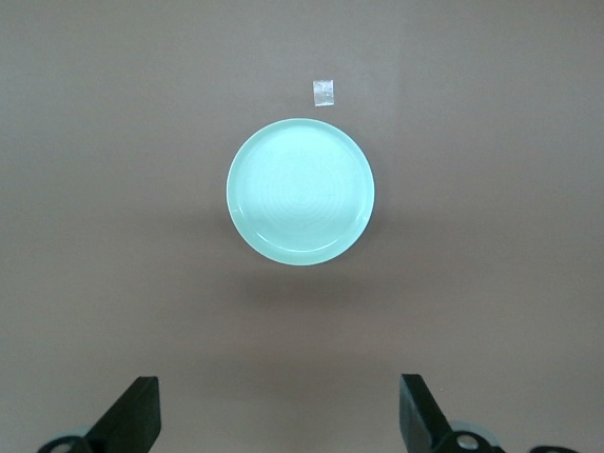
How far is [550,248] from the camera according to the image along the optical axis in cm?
52.9

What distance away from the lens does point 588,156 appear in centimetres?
50.5

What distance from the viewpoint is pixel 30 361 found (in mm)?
588

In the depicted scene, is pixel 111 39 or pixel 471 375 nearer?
pixel 111 39

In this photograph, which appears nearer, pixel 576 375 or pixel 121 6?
pixel 121 6

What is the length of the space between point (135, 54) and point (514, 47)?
461 mm

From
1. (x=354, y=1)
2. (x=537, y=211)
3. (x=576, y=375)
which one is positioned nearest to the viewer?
(x=354, y=1)

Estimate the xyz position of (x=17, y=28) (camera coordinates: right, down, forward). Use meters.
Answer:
(-0.349, -0.242, 0.503)

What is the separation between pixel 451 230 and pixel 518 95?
183 millimetres

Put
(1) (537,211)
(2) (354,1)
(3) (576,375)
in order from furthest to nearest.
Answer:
(3) (576,375) → (1) (537,211) → (2) (354,1)

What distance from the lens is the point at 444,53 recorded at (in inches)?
19.29

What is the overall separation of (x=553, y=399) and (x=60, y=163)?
75.1 cm

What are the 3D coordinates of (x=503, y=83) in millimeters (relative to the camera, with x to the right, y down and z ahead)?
(246, -174, 494)

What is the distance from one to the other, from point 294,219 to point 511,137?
0.291 meters

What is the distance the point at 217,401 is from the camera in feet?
1.937

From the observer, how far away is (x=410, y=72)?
0.496 meters

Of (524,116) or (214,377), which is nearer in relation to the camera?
(524,116)

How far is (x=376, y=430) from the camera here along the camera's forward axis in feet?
1.937

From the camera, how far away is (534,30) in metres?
0.481

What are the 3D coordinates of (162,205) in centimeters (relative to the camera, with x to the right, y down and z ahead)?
(-18.3, -2.7, 53.9)

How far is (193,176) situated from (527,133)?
425mm

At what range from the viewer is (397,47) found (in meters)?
0.491

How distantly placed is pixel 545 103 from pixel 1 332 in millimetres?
793
